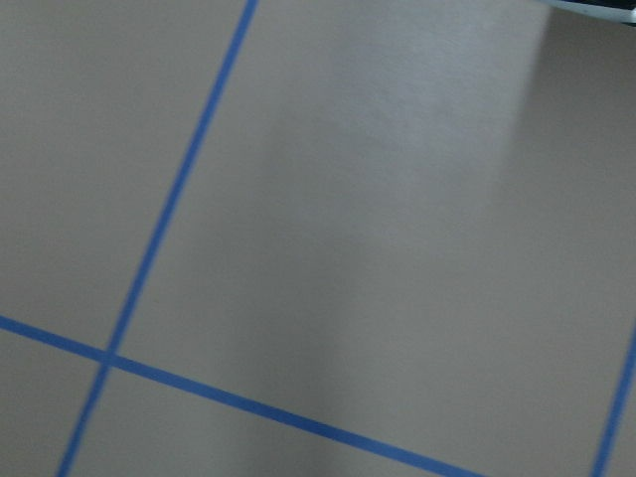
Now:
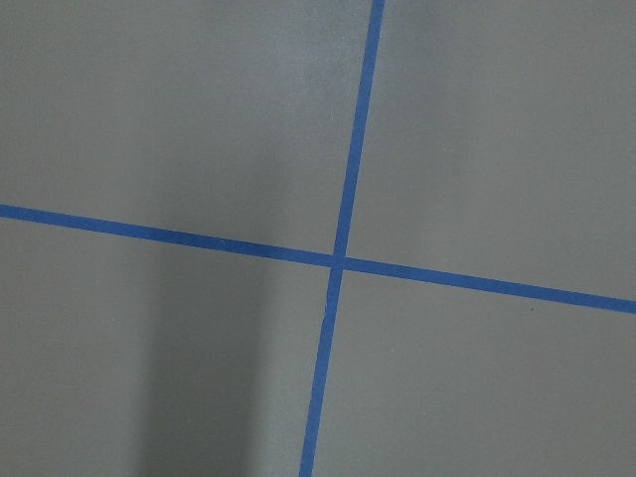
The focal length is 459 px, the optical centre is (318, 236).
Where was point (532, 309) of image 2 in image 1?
out of view
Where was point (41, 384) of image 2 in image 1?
out of view
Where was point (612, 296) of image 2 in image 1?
out of view
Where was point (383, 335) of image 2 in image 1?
out of view
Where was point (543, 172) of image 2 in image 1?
out of view
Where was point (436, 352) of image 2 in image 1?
out of view
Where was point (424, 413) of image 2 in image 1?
out of view
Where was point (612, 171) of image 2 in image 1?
out of view
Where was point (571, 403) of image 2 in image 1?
out of view
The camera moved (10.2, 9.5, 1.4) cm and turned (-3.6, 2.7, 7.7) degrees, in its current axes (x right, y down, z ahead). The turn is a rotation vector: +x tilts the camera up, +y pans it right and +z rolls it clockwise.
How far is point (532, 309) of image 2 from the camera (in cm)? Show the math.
In image 1: out of view, so can't triangulate
Estimated depth: about 37.2 cm
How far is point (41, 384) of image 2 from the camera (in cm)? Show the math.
In image 1: out of view, so can't triangulate
Estimated depth: about 36.2 cm
